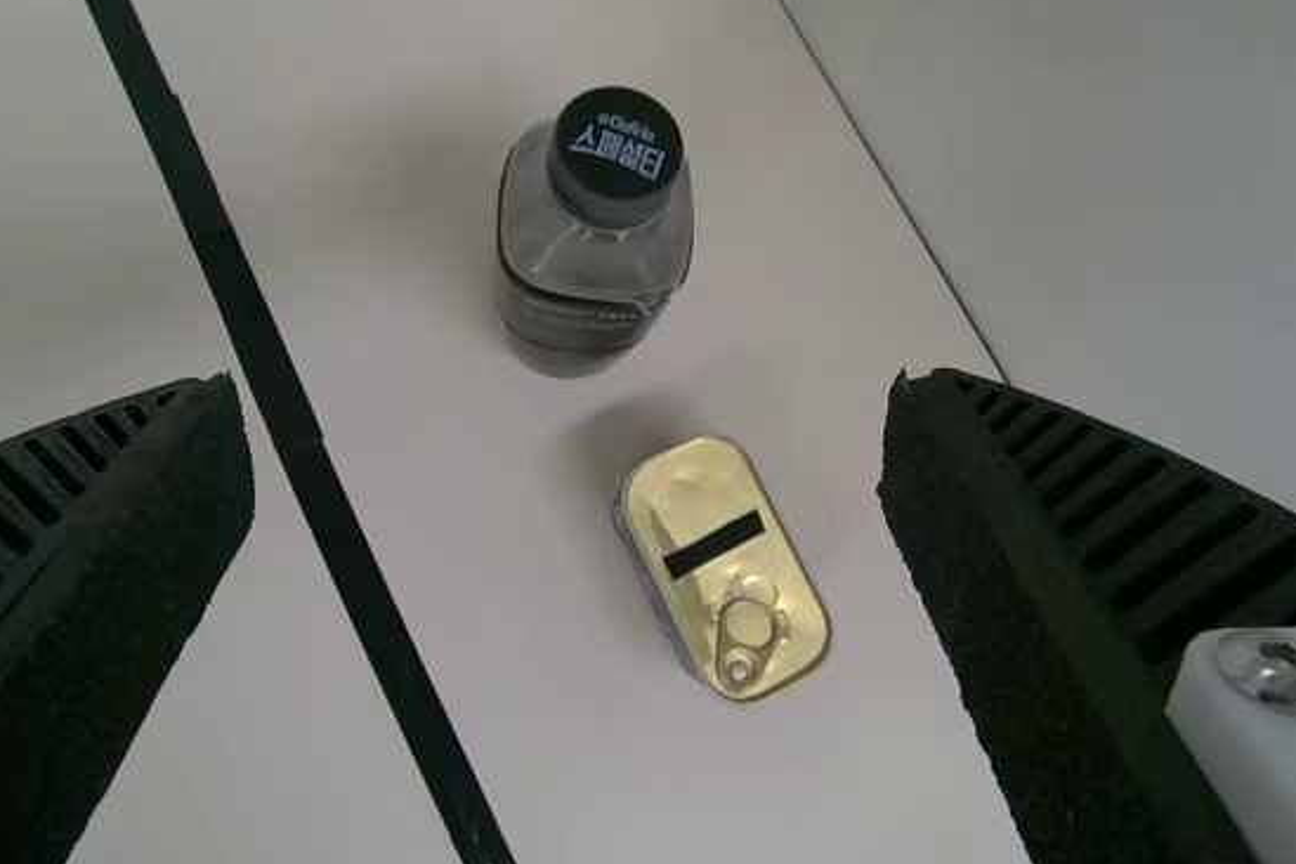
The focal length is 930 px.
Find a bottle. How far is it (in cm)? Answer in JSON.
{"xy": [593, 204], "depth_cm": 27.1}
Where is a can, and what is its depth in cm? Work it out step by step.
Pixel: (730, 588)
Edges: (661, 453), (778, 687)
Size in the image = √((778 − 661)² + (687 − 453)²) = 262 px
True size ≈ 9.9 cm
Distance from the camera = focal length × true size ÷ size in the image = 930 × 9.9 ÷ 262 = 35.1 cm
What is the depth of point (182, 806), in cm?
34.6
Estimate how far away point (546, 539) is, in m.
0.397
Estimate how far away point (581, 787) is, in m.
0.371
